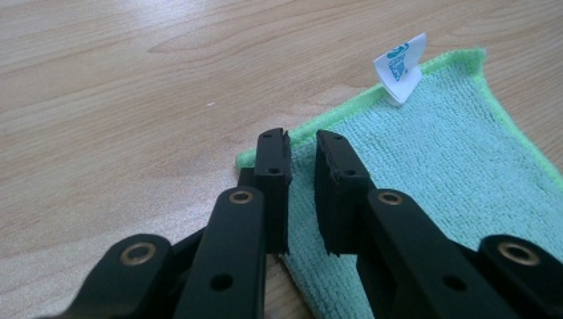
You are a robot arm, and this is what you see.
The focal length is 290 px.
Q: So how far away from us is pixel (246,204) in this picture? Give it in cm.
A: Close to 7.1 cm.
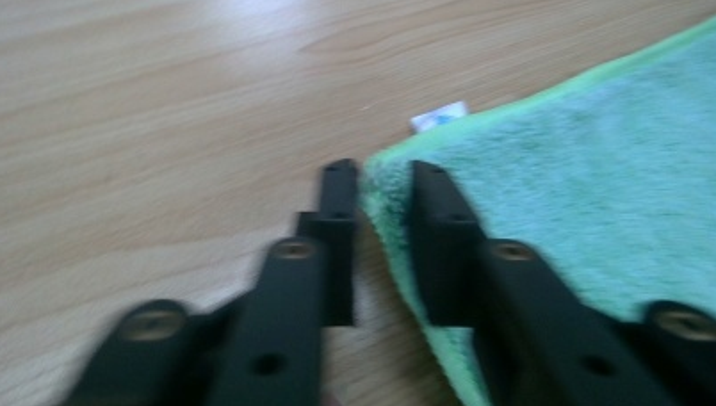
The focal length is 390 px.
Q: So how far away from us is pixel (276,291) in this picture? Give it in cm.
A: Close to 6.3 cm.
